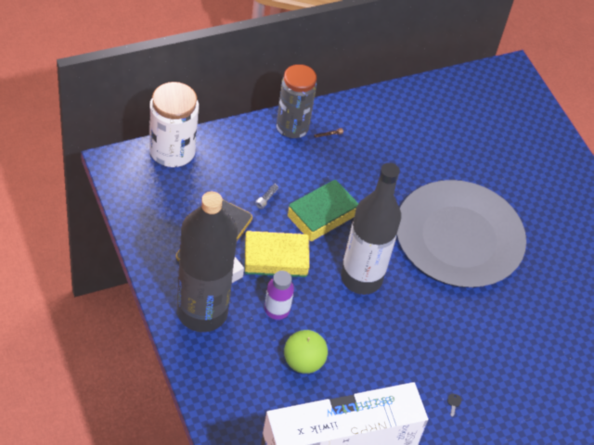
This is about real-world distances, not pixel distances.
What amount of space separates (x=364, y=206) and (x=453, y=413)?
37.2 centimetres

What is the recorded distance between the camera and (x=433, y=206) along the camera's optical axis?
7.575ft

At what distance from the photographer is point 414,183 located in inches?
92.36

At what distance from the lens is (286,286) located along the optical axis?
2.070 meters

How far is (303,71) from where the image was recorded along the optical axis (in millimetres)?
2286

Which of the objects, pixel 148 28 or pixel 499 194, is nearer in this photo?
pixel 499 194

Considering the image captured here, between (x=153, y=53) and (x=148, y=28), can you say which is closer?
(x=153, y=53)

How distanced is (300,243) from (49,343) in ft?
2.720

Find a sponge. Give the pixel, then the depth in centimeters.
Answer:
(277, 253), 217.8 centimeters

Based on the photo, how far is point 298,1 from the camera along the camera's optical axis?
2.837m

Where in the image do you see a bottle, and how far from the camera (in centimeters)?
(372, 235), 204.6 centimeters

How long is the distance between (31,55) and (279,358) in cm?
151.2

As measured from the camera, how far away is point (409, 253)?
7.303 feet

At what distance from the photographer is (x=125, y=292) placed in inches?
112.95

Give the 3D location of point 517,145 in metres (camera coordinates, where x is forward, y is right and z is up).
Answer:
(2.430, 0.428, 0.151)

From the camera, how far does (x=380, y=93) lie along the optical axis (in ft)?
8.115

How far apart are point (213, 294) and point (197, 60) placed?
0.554m

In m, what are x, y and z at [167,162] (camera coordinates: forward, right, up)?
(2.291, -0.237, 0.110)
